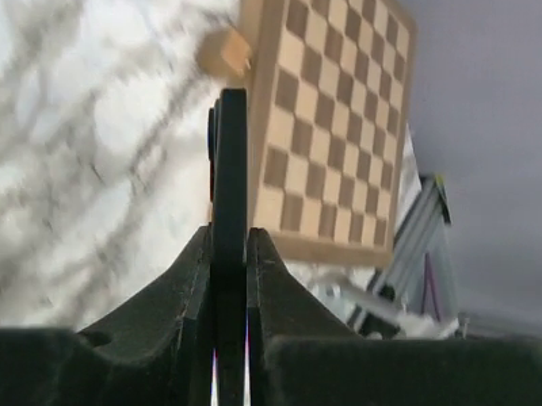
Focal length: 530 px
* **the spot at (340, 386) distance to camera:** 33 mm
* **the spot at (76, 106) to the spot at (340, 386) dist:** 288 mm
* **nearer of the spot at (327, 336) and the spot at (136, 260):** The spot at (327, 336)
* **farther object (the spot at (306, 322) | the spot at (119, 275)):** The spot at (119, 275)
* **the spot at (496, 184) observed depth:** 731 mm
* **Euclidean the spot at (119, 275)–the spot at (327, 336):** 269 mm
* **the spot at (76, 106) distance from viewpoint:** 289 mm
